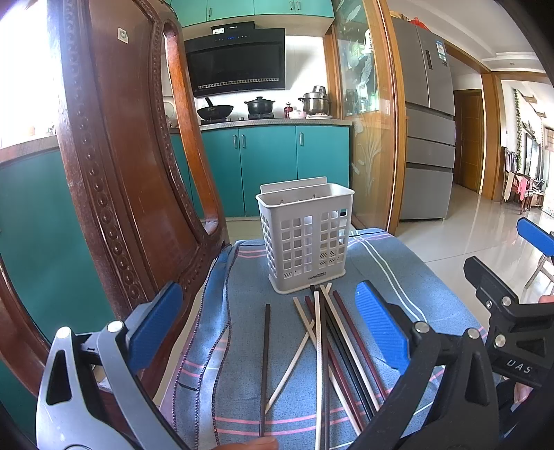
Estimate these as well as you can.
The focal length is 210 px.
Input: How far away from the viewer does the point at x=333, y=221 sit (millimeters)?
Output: Estimated at 308 millimeters.
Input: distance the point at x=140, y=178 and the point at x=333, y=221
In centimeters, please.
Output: They're about 26.2 centimeters apart.
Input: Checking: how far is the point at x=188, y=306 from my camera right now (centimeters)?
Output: Close to 22.8 centimeters.
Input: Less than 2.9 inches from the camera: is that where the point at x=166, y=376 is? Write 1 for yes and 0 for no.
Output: 0
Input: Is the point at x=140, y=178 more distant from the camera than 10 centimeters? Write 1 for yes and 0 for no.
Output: 1
